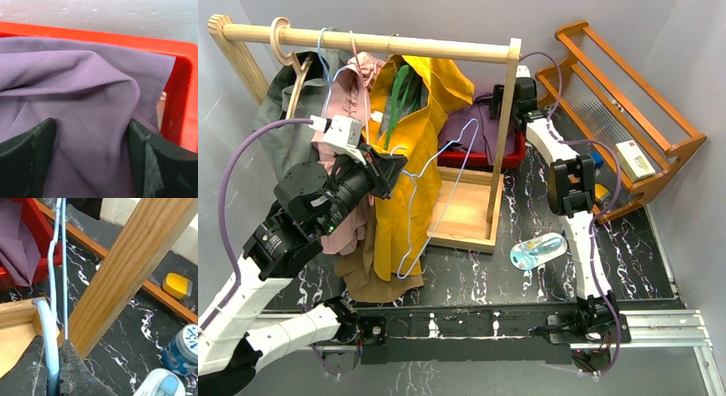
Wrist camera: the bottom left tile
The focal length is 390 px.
[request] Does the spot at (121, 258) fall at a range of less than 22 cm from the camera?
[reply] no
[request] Tell me the distance from the camera to the spot at (135, 217). (Unit: cm)
[reply] 35.4 cm
[request] How far apart are the spot at (180, 268) and the spot at (175, 231) in real space, point to point, in cm?
[reply] 52.9 cm
[request] Depth to the spot at (180, 247), please. (Unit: cm)
[reply] 48.5 cm
